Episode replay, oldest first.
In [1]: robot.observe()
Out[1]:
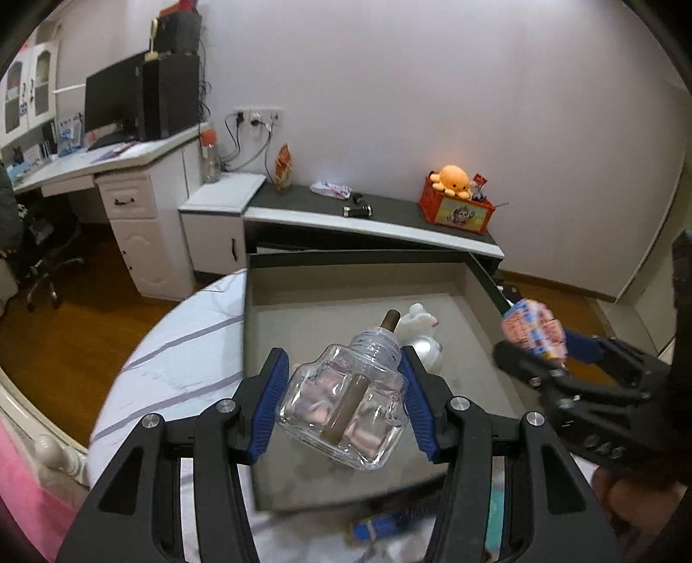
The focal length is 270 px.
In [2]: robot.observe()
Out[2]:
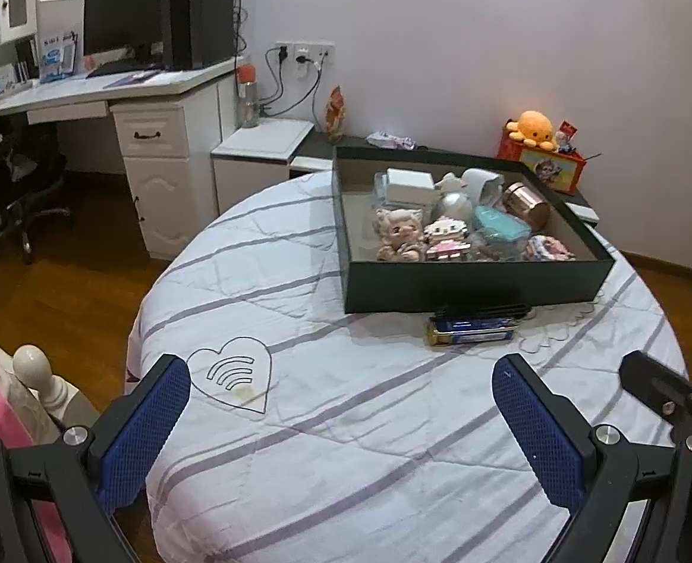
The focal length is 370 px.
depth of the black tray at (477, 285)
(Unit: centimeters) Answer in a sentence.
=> From the lens, the black tray at (477, 285) is about 29.8 cm away.
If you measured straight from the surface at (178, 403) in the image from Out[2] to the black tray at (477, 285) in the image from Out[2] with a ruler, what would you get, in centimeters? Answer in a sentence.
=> The distance of the surface at (178, 403) in the image from Out[2] from the black tray at (477, 285) in the image from Out[2] is about 25.9 cm.
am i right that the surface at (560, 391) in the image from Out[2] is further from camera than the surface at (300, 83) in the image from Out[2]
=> no
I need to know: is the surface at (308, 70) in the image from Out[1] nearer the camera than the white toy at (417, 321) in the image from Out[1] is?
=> no
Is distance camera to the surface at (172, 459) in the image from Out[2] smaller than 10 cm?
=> no
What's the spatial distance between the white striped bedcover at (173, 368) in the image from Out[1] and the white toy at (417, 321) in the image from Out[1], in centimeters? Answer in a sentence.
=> The distance separating the white striped bedcover at (173, 368) in the image from Out[1] and the white toy at (417, 321) in the image from Out[1] is roughly 23.6 cm.
